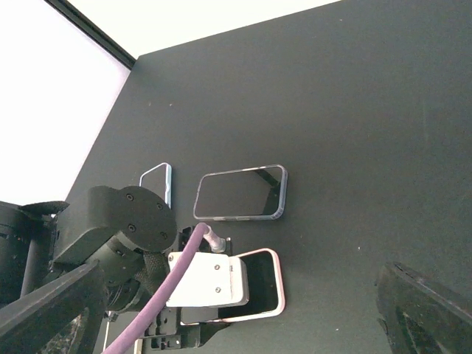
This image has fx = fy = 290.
[request] how wide the phone at pixel (248, 193) is (mm)?
[reply] 76 millimetres
[request] Checking: how far is the phone at pixel (248, 193) from my camera right now (mm)?
[reply] 402 millimetres
